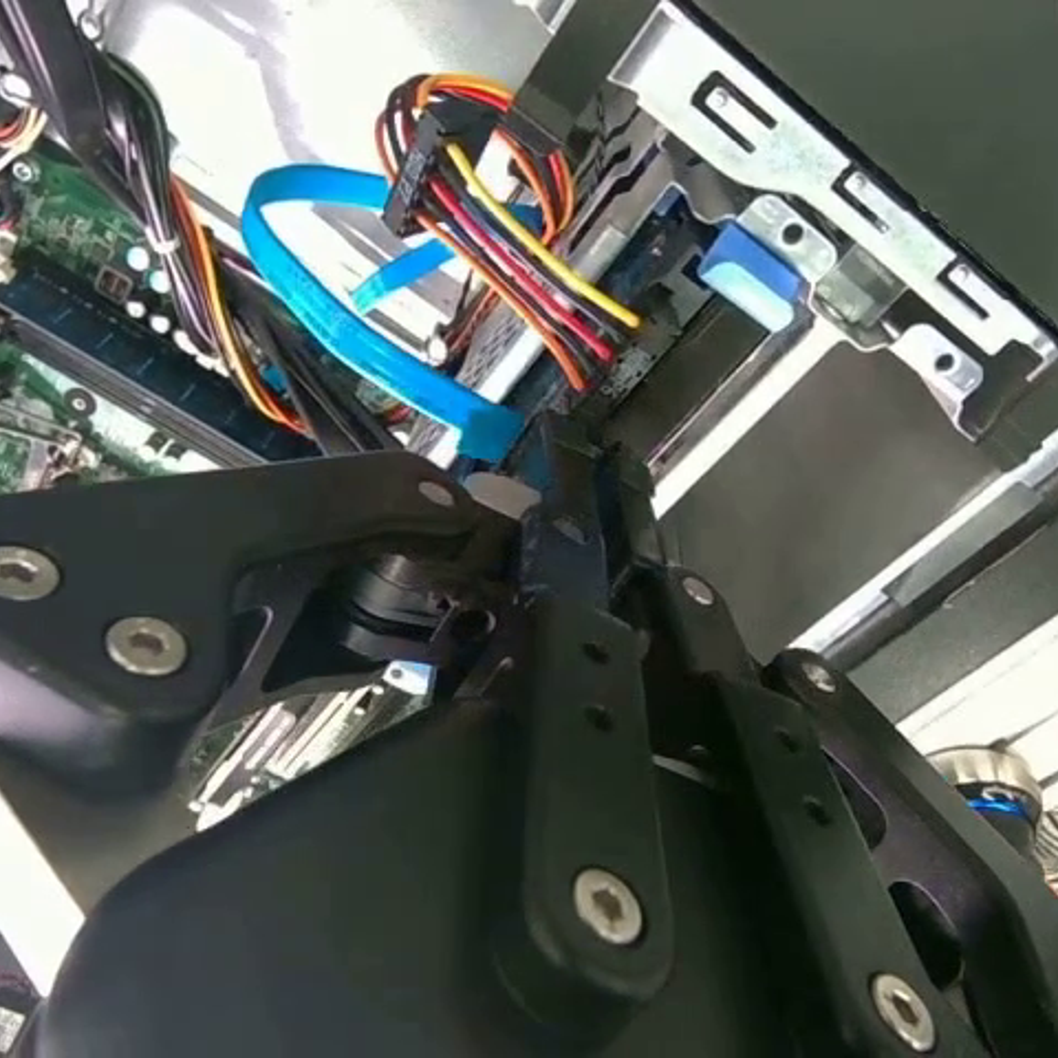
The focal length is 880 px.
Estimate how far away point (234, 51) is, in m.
0.274
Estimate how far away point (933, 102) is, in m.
0.113
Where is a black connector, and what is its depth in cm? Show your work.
Position in the image: (452, 120)
Edge pixels: (387, 225), (474, 103)
Span in pixels = √((474 − 387)² + (225 − 103)²) = 150 px
True span ≈ 2.5 cm
Depth = focal length × true span ÷ span in pixels = 880 × 2.5 ÷ 150 = 14.7 cm
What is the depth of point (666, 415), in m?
0.167
